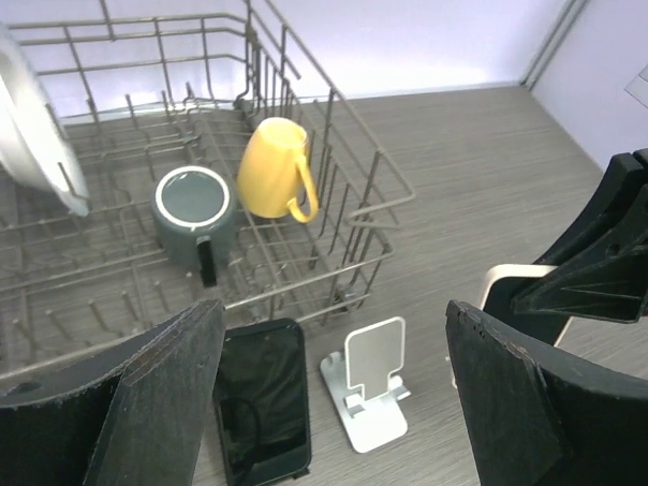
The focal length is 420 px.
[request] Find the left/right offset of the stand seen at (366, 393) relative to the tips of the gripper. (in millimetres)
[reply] 26 mm right
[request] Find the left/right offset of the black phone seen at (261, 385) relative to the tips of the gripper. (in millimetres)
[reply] 62 mm left
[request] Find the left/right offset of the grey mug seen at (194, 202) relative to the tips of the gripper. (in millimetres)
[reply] 146 mm left
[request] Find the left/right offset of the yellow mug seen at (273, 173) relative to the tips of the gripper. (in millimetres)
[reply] 76 mm left
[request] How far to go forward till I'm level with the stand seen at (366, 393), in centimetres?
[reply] 8.6 cm
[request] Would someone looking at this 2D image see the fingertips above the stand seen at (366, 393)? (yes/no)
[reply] yes
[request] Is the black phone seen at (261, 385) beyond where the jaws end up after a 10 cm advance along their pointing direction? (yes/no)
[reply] no
